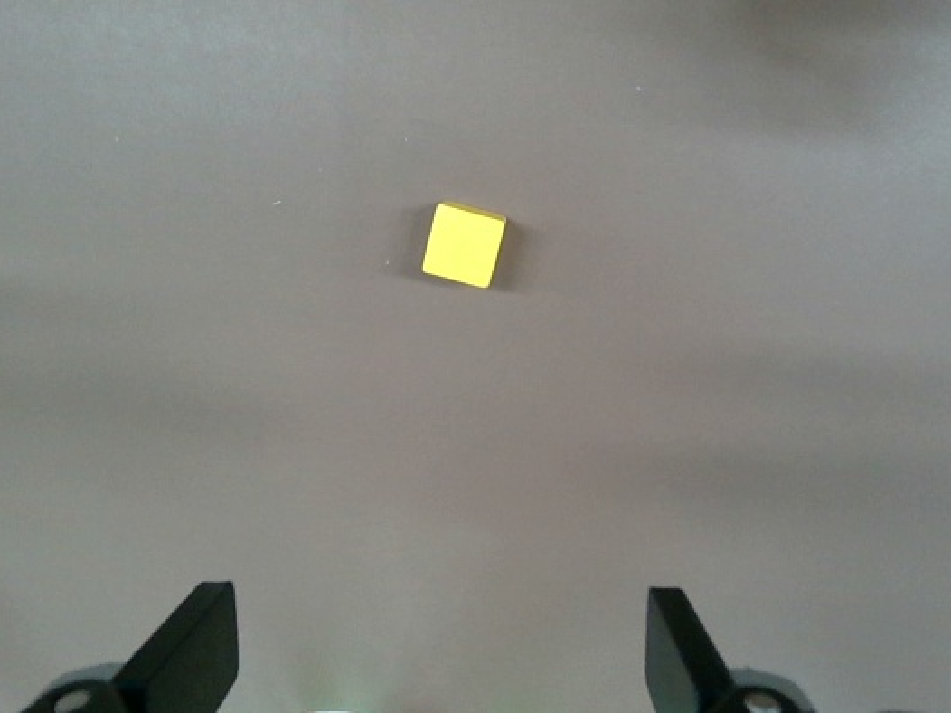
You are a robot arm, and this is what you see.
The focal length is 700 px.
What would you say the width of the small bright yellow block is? 4.8 centimeters
